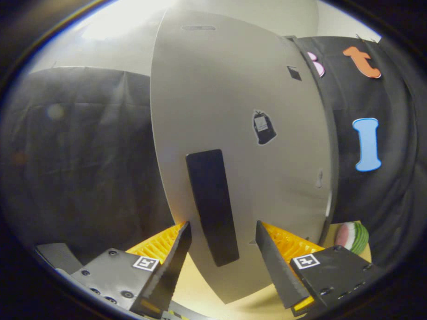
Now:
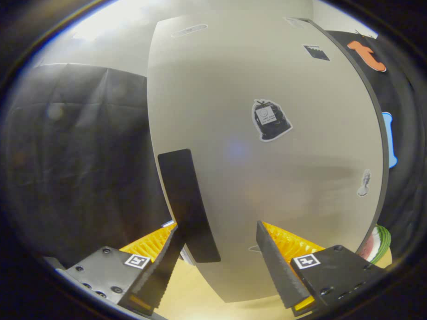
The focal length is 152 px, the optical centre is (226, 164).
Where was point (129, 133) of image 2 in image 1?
[145, 130]
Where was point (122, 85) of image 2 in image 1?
[140, 87]
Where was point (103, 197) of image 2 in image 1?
[122, 183]
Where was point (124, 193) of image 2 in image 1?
[140, 180]
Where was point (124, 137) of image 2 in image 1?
[141, 133]
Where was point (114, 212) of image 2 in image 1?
[130, 196]
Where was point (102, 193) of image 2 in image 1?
[121, 179]
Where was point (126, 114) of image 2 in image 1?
[142, 113]
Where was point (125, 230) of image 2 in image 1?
[137, 212]
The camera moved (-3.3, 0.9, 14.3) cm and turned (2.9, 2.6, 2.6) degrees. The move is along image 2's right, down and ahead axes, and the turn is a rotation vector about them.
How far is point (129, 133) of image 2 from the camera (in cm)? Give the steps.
Same point in image 1: (145, 130)
Lens distortion: too large to triangulate
Depth by eye ≈ 68.2 cm
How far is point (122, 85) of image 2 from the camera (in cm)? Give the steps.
Same point in image 1: (140, 87)
Lens distortion: too large to triangulate
Depth by eye ≈ 58.6 cm
